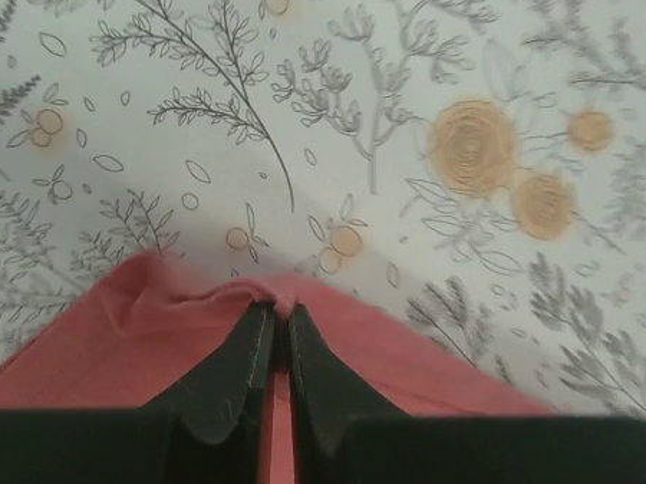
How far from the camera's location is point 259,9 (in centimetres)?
20.8

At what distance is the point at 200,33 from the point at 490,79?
117mm

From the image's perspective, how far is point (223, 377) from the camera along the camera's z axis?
0.092 meters

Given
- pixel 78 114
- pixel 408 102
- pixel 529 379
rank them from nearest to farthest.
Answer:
pixel 78 114 < pixel 408 102 < pixel 529 379

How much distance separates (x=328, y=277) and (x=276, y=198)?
37 mm

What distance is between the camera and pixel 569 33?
0.797ft

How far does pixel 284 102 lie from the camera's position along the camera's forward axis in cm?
21.3

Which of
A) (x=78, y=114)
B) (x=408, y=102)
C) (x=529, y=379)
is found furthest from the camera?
(x=529, y=379)

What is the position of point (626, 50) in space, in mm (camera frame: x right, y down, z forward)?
(130, -82, 251)

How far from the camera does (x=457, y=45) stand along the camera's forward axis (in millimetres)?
230

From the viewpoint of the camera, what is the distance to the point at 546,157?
0.243 m

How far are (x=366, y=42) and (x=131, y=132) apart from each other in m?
0.096

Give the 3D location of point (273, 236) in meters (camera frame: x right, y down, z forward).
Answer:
(-0.019, -0.002, 0.214)

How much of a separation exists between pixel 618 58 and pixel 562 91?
0.102ft

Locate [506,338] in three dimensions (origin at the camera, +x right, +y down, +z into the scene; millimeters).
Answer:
(77, 41, 242)

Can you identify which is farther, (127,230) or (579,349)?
(579,349)

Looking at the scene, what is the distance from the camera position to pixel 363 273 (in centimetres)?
22.4

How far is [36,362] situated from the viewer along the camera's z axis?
0.635 feet

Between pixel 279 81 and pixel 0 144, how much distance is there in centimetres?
10.2

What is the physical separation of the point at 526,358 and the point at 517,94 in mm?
111

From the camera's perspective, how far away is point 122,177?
0.651 ft

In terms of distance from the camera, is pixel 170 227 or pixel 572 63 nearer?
pixel 170 227

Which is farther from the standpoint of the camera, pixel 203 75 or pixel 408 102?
pixel 408 102
